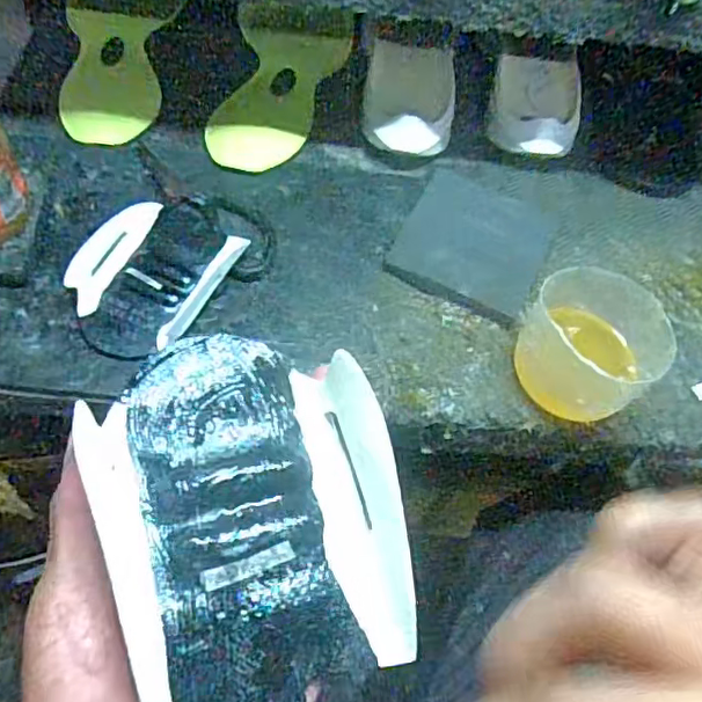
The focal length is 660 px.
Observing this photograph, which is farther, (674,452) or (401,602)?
(674,452)

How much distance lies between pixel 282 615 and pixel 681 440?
0.387 meters

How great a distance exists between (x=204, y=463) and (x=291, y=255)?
13.63 inches

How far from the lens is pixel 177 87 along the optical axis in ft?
2.155

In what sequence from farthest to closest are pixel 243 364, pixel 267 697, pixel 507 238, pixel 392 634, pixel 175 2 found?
1. pixel 175 2
2. pixel 507 238
3. pixel 243 364
4. pixel 392 634
5. pixel 267 697

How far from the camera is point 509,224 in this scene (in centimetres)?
57.4

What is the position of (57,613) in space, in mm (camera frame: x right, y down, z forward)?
(-91, 81, 204)

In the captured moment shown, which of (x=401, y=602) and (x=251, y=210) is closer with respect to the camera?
(x=401, y=602)

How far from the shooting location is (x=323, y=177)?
0.609 m

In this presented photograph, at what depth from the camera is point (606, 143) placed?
59.7cm

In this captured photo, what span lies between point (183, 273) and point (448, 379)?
0.226 m

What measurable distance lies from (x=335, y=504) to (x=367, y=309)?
0.303 m

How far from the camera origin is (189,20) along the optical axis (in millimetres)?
665

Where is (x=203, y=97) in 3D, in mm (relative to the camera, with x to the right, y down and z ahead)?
(-147, -252, 652)

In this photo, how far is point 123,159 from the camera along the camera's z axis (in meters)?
0.599

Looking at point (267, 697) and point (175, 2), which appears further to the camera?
point (175, 2)

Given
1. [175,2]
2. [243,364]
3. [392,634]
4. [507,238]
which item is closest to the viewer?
[392,634]

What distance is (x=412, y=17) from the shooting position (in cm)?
63.5

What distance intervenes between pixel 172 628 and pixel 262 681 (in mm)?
34

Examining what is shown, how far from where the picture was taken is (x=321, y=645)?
22.5 cm

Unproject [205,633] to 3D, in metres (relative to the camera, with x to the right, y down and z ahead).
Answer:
(-0.047, 0.091, 0.213)

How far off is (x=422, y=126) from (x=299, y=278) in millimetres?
192

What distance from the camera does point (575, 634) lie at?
138mm
